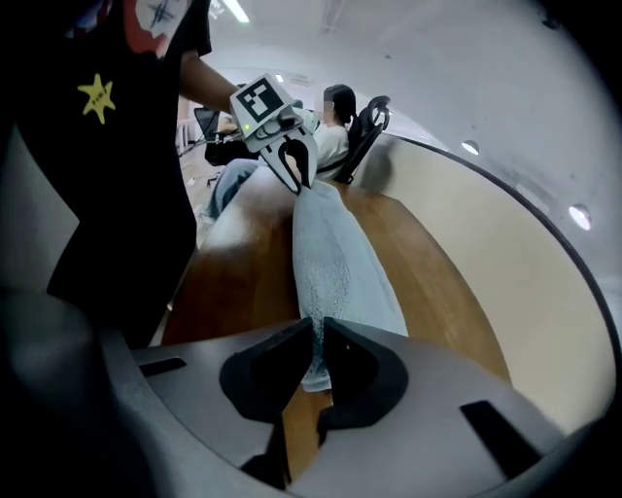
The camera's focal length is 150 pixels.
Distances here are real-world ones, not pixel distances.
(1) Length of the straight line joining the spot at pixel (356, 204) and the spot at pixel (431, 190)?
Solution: 31 cm
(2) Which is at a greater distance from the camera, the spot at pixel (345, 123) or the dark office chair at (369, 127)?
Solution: The spot at pixel (345, 123)
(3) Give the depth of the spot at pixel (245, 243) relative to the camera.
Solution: 20 cm
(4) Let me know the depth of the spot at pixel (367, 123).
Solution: 52 cm
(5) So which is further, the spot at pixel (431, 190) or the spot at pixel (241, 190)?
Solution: The spot at pixel (431, 190)
